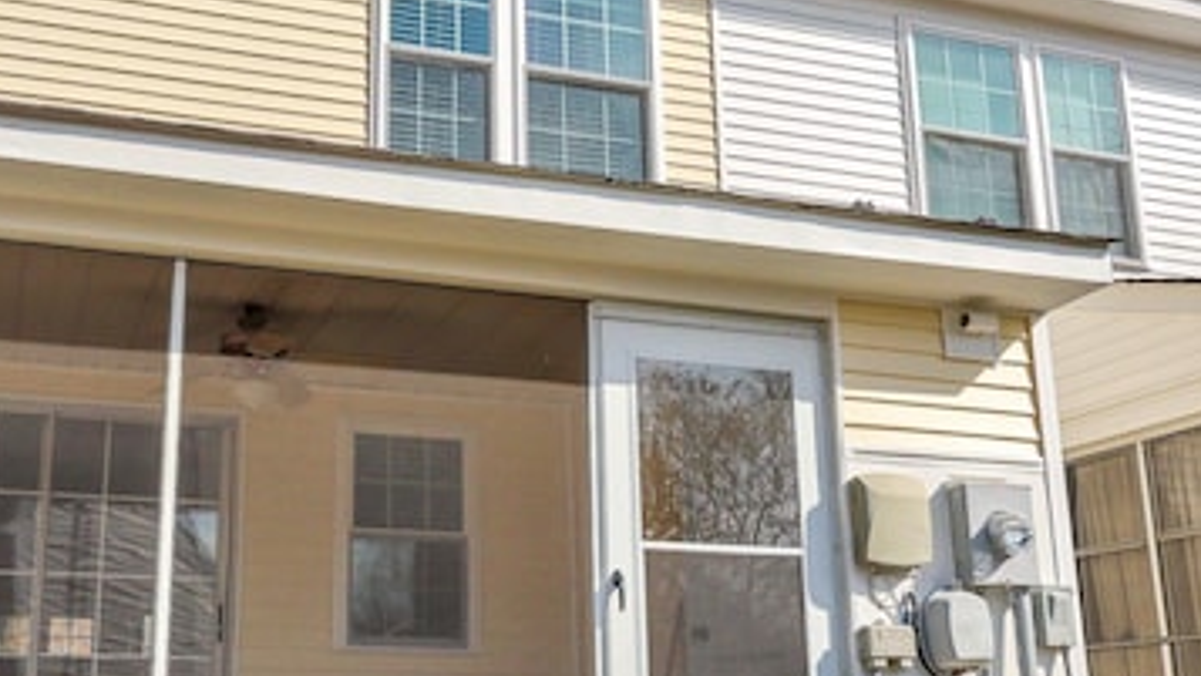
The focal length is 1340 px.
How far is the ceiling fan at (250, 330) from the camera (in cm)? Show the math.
Endpoints: (217, 347), (292, 347)
True span ~ 36.6 cm
Span in the image = 292 - 217 = 75 px
Distance = focal length * true span / span in the image = 1340 * 36.6 / 75 = 653.9 cm
